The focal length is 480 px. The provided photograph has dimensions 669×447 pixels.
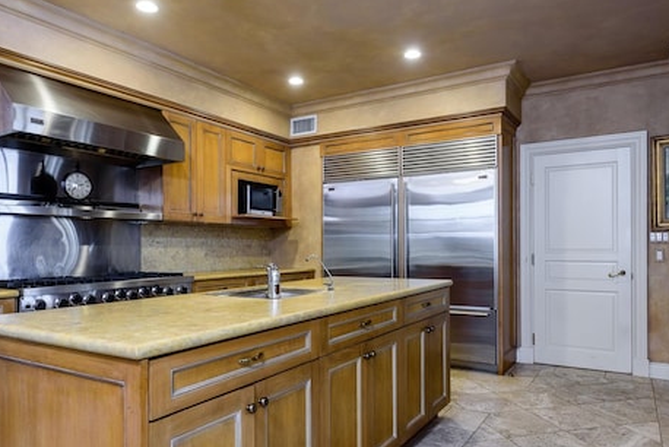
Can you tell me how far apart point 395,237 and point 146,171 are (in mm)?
2377

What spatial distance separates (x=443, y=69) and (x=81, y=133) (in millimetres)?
2986

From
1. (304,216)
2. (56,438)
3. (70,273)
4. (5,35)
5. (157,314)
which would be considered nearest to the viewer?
(56,438)

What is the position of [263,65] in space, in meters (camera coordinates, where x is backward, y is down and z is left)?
(-4.32, -1.38, 0.62)

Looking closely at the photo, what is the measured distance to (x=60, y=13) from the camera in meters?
3.36

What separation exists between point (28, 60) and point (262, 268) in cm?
293

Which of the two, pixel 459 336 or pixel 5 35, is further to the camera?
pixel 459 336

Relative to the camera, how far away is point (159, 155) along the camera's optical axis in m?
3.80

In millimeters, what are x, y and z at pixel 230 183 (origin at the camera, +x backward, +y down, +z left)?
(-4716, -381, 1005)

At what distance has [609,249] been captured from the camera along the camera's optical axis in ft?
14.3

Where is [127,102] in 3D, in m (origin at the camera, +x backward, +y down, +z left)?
(-3.88, -0.94, 1.61)

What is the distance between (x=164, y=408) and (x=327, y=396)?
0.81 meters

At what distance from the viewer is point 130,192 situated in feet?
13.7

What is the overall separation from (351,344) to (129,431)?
1.05 meters

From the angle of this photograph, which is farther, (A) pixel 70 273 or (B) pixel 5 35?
(A) pixel 70 273

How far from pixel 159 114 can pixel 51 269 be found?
1.48 metres

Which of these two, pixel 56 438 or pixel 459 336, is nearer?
pixel 56 438

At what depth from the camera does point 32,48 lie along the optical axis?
10.7 feet

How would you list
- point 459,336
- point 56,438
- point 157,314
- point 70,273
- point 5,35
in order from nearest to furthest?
point 56,438
point 157,314
point 5,35
point 70,273
point 459,336

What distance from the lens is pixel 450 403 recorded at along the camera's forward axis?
3.49 metres

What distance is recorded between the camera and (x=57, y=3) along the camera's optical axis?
128 inches

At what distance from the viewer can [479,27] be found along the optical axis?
140 inches

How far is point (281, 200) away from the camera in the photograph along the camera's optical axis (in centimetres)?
531
